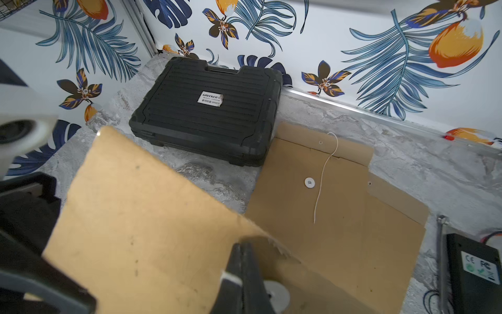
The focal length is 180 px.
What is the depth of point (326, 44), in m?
0.453
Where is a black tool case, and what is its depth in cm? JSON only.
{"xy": [212, 108], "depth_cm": 45.5}
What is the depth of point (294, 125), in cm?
51.1
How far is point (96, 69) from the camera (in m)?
0.595
